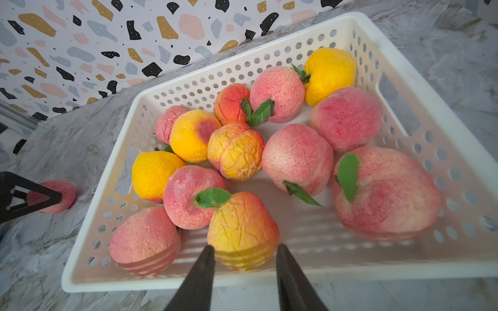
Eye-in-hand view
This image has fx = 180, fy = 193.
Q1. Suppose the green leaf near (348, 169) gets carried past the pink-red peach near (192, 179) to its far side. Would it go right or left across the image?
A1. left

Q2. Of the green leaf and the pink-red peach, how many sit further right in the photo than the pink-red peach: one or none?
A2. one

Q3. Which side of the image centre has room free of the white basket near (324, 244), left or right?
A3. left

